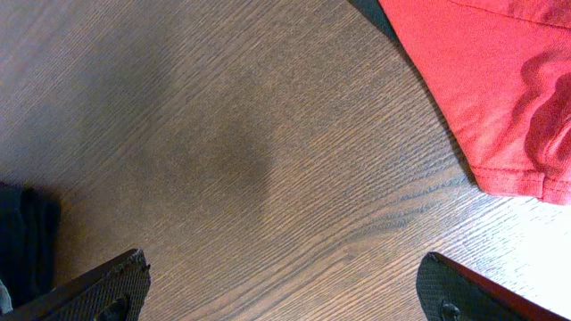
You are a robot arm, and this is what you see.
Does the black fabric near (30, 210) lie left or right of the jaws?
Left.
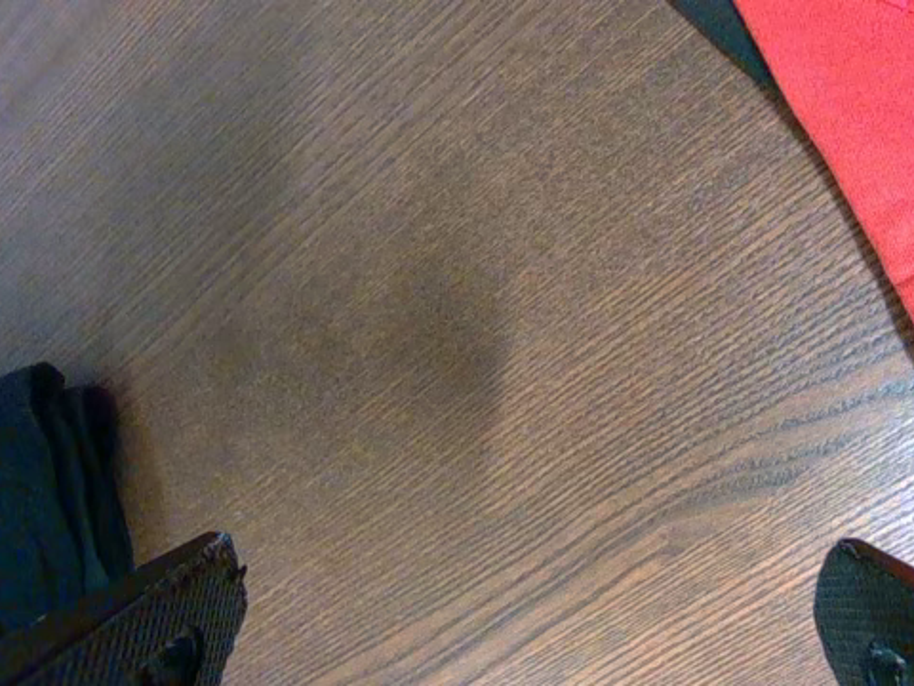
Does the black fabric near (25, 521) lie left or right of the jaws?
Left.
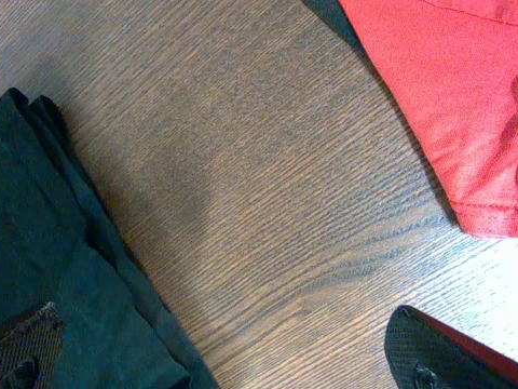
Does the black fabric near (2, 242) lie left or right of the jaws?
Left.
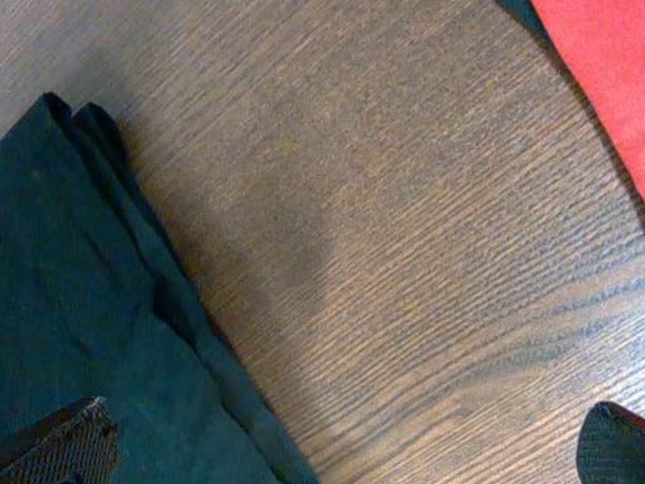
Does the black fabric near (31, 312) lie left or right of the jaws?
Left.
